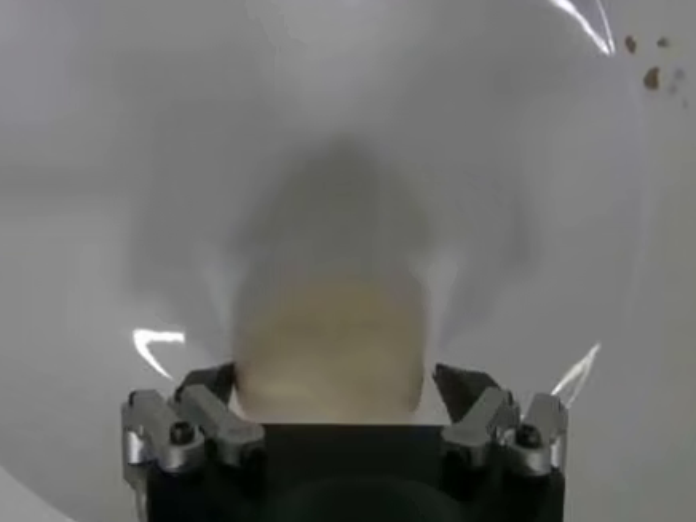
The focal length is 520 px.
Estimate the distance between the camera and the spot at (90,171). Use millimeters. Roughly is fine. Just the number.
220
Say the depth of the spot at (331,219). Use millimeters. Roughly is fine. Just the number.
240
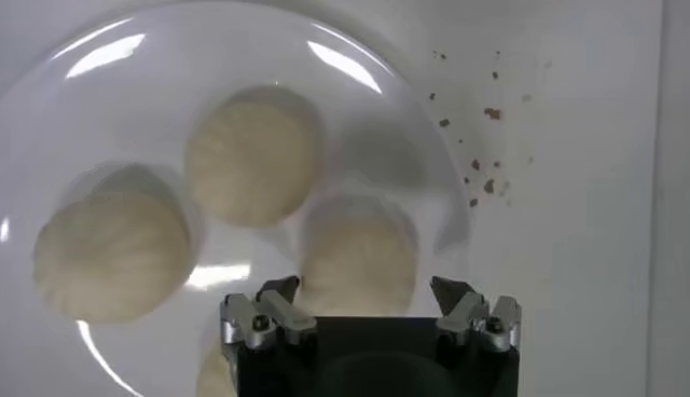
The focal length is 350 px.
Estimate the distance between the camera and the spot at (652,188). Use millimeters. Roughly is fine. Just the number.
297
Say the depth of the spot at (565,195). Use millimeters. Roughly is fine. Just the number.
286
